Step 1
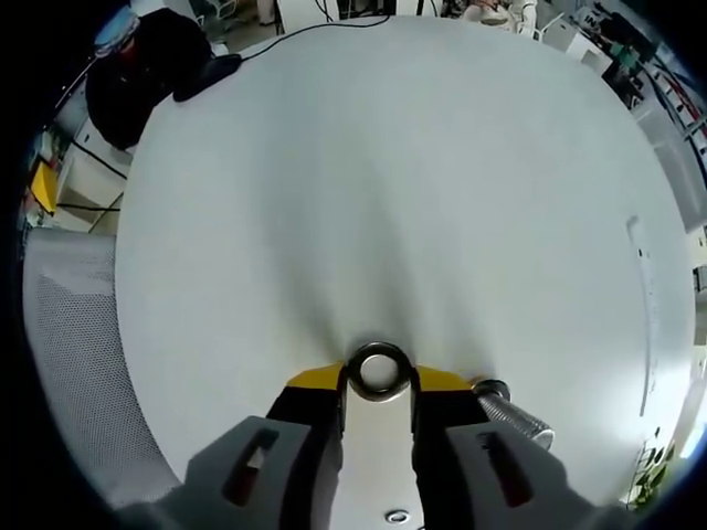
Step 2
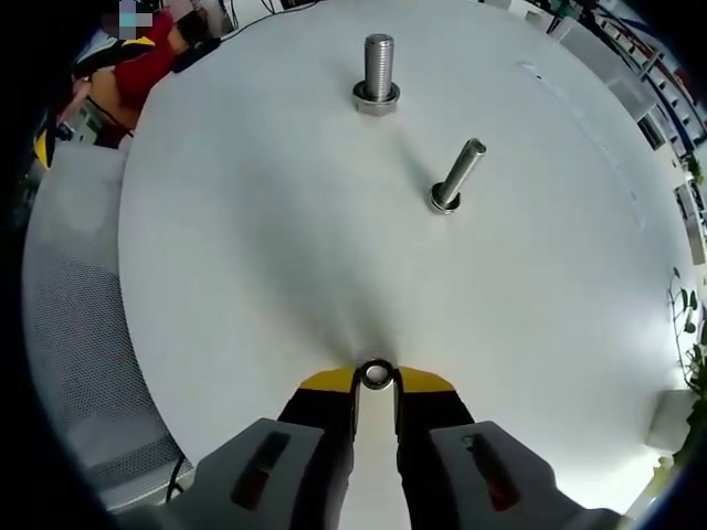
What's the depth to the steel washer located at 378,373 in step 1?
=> about 0.123m
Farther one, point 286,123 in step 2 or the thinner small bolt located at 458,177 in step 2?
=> point 286,123 in step 2
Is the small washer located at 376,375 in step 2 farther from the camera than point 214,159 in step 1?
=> no
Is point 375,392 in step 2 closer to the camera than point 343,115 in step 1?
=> yes
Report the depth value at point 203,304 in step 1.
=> about 0.134m
